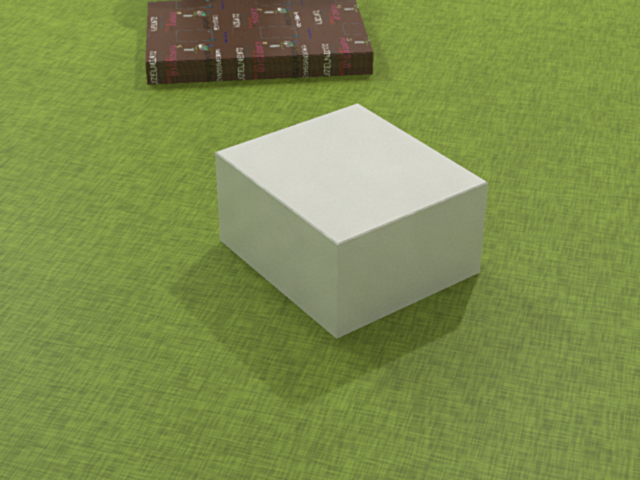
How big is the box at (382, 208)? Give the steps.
Real size ≈ 15.8 cm
Edges: (240, 257), (477, 176)
Size in pixels = √((477 - 240)² + (257 - 176)²) = 250 px
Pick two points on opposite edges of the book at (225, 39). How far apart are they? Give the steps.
Real size ≈ 18.4 cm
Edges: (146, 43), (366, 33)
Size in pixels = √((366 - 146)² + (43 - 33)²) = 220 px
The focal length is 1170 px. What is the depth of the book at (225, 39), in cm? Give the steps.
Distance = focal length · real size / size in pixels = 1170 · 18.4 / 220 = 97.9 cm
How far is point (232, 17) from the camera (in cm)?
101.2
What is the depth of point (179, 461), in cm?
59.2
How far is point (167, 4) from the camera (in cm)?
103.6
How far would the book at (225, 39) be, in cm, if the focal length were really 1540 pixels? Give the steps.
Distance = focal length · real size / size in pixels = 1540 · 18.4 / 220 = 128.8 cm
